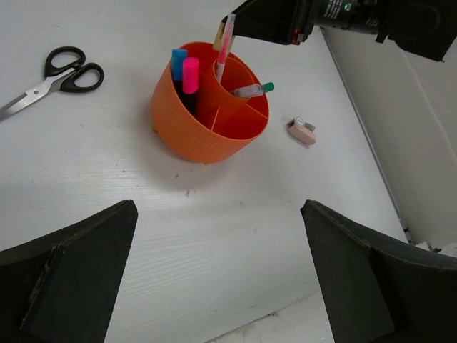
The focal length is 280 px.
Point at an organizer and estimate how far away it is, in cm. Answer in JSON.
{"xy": [227, 121], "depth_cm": 38.2}
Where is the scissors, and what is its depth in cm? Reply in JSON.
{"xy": [61, 78], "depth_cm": 33.5}
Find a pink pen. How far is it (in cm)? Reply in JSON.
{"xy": [189, 96], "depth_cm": 32.5}
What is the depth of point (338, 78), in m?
0.78
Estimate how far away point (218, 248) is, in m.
0.38
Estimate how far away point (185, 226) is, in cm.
36.1
